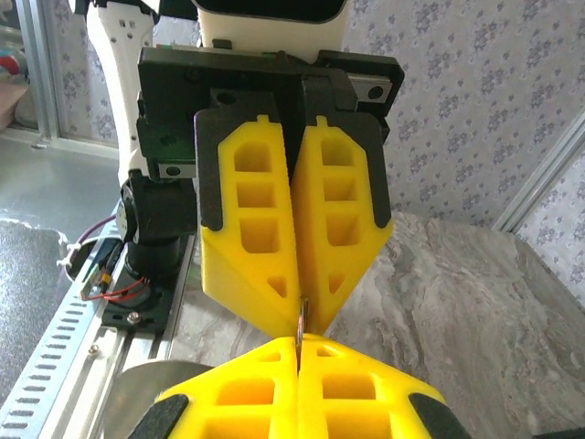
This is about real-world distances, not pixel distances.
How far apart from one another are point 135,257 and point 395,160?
1.832ft

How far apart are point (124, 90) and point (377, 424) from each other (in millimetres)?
417

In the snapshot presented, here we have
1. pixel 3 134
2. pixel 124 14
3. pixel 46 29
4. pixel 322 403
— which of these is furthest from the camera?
pixel 3 134

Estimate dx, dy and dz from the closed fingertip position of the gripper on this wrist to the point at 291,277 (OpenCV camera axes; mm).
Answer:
(-2, -20, 4)

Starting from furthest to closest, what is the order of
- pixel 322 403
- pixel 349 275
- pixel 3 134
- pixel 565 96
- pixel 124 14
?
pixel 565 96 > pixel 3 134 > pixel 124 14 > pixel 349 275 > pixel 322 403

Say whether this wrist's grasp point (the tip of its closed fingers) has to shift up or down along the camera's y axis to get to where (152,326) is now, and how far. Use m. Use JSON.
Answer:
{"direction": "down", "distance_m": 0.087}

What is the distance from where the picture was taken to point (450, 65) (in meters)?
0.65

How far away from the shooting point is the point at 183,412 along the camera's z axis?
0.06 meters

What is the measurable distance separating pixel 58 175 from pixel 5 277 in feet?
0.73

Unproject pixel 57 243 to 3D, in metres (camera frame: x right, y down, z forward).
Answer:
(-0.314, 0.032, 0.470)

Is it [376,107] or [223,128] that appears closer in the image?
[223,128]

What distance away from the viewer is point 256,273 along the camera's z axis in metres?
0.10

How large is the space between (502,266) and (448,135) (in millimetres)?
287

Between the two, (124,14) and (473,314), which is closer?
(124,14)

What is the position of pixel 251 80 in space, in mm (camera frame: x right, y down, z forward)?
(-14, -46, 119)

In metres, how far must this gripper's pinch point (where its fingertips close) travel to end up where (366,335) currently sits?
0.42

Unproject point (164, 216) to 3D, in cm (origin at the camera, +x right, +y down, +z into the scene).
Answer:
(-14.0, -0.4, 38.4)

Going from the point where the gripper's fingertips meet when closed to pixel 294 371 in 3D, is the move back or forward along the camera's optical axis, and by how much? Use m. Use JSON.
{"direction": "back", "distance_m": 0.021}

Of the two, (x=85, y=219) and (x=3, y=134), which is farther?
(x=3, y=134)

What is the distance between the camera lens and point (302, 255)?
4.23 inches

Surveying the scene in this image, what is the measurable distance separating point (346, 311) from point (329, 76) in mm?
431

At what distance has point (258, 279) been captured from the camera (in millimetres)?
95

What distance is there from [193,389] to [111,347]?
37.7 centimetres

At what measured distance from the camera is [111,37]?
1.239 feet

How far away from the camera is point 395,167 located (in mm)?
777

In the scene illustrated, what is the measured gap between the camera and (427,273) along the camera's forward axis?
62.9cm

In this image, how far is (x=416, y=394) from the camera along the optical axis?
0.06 metres
